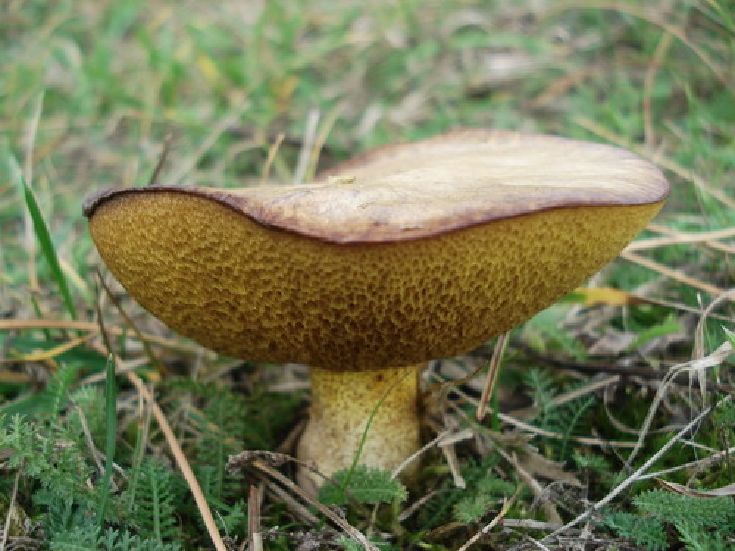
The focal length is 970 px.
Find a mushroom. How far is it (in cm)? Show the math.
Pixel: (379, 266)
Endpoints: (146, 306), (662, 204)
Size in pixels = √((662 - 146)² + (306 - 204)²) = 526 px
Actual size ≈ 9.0 cm
Distance from the camera = focal length × actual size / size in pixels = 970 × 9.0 / 526 = 16.6 cm
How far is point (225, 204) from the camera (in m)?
0.155
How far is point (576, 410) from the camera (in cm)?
21.5
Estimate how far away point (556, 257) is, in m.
0.166
